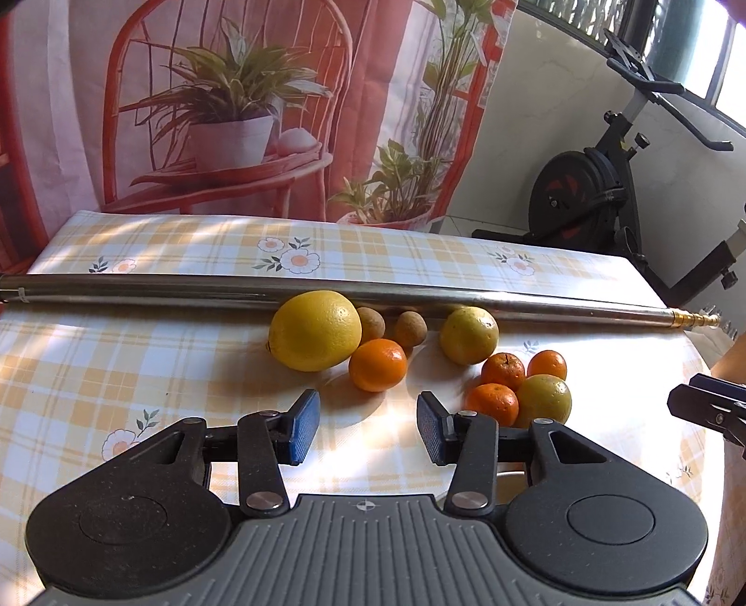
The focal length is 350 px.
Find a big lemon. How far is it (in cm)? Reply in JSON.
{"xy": [314, 331], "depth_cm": 21.7}
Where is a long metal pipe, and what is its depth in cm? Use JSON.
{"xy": [99, 289], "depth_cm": 22.9}
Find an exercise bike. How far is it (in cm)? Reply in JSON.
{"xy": [583, 203], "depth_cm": 99.3}
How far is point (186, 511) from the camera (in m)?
0.052
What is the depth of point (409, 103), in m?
0.646
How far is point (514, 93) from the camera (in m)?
1.058
